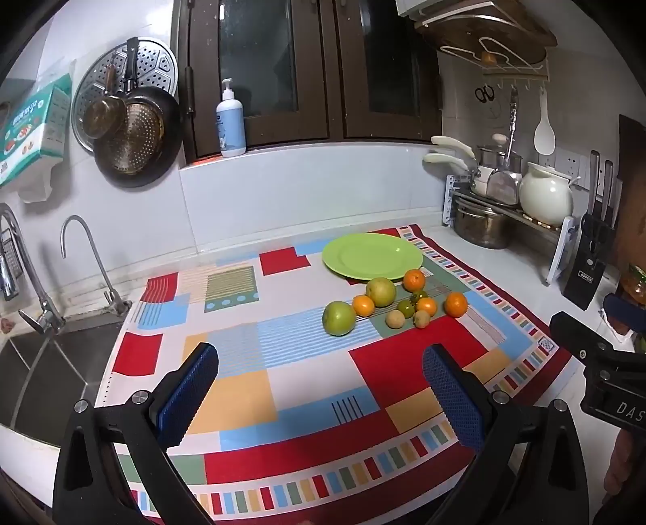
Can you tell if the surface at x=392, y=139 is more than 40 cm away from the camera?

Yes.

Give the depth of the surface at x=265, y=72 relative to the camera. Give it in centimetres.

45.4 cm.

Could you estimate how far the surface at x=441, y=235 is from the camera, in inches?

26.0 in.

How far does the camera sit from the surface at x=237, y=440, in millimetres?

216 mm.

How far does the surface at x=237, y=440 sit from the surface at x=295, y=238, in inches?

18.4 in.

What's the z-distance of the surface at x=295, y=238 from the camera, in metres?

0.598 m.

